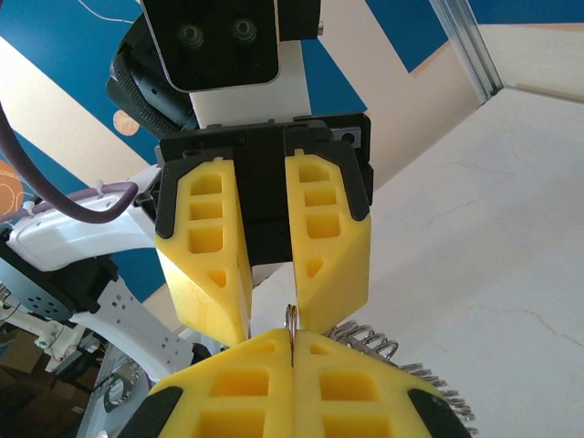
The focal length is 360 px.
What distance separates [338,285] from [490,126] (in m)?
0.700

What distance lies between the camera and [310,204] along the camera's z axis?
122 millimetres

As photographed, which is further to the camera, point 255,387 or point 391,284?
point 391,284

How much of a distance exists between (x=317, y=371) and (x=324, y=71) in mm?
713

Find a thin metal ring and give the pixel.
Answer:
(290, 317)

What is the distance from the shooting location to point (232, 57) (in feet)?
0.433

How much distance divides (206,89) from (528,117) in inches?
26.30

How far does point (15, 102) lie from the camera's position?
63.8cm

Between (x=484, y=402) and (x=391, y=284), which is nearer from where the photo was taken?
(x=484, y=402)

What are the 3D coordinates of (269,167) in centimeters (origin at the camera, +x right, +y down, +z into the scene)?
(-0.9, -2.2, 15.2)

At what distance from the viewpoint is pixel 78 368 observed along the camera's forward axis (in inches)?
54.58

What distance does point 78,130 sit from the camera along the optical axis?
0.678 metres

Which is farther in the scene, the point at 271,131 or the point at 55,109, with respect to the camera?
the point at 55,109

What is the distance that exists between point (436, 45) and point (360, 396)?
804mm

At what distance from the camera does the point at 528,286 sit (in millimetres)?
432

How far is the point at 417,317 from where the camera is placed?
0.505 m

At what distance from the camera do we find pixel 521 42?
0.611 meters

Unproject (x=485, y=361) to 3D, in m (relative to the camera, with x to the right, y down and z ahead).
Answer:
(0.225, 0.164, 0.408)
